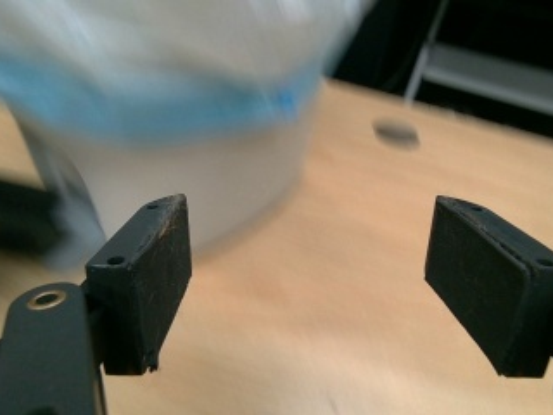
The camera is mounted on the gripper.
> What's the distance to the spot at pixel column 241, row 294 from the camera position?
22.3 cm
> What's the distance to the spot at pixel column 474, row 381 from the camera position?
19.8 cm
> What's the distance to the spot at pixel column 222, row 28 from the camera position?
13.7 cm
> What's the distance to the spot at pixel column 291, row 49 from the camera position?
16.1 cm
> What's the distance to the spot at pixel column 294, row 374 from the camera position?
19.0 cm
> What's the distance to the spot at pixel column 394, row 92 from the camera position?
193.0 cm
